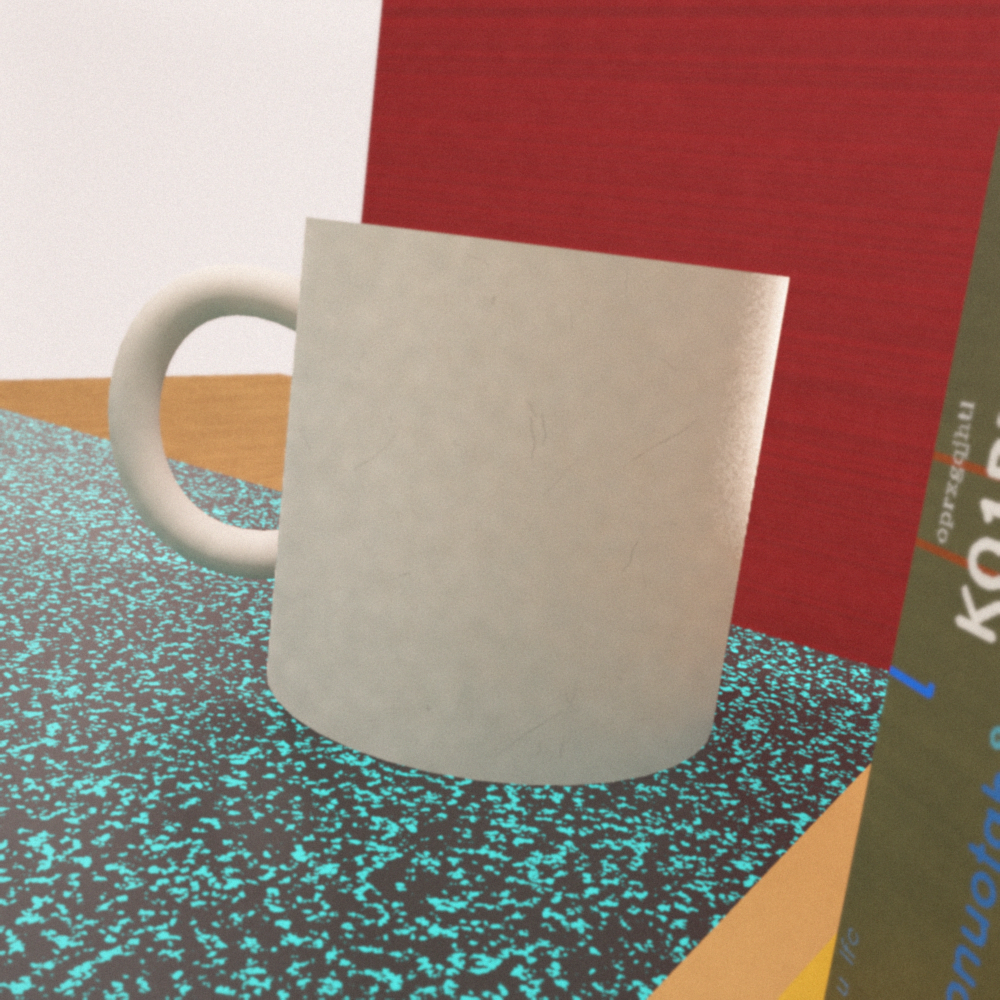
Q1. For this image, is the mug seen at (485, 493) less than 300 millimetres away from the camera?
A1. Yes

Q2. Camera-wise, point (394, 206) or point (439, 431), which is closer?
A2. Point (439, 431)

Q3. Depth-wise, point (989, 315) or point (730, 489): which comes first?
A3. Point (989, 315)

